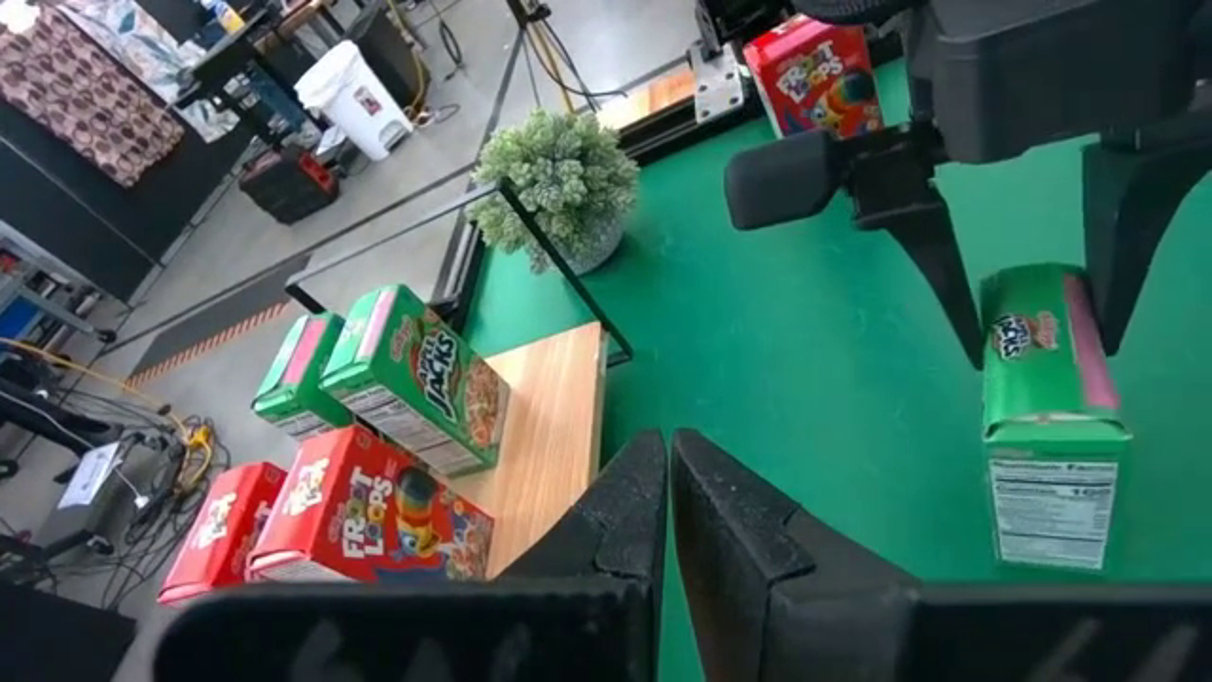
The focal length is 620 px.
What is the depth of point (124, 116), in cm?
476.0
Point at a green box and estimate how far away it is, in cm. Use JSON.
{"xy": [1057, 438], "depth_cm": 19.1}
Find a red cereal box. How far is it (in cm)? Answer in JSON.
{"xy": [209, 567], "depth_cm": 30.0}
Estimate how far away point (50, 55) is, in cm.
443.7
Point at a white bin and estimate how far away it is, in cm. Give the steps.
Position in the image: (338, 88)
Edges: (336, 124), (379, 81)
Size in the image = √((379 - 336)² + (124 - 81)²) = 61 px
True size ≈ 35.0 cm
Distance from the camera = focal length × true size / size in the image = 620 × 35.0 / 61 = 355.7 cm
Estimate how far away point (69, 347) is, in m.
3.913
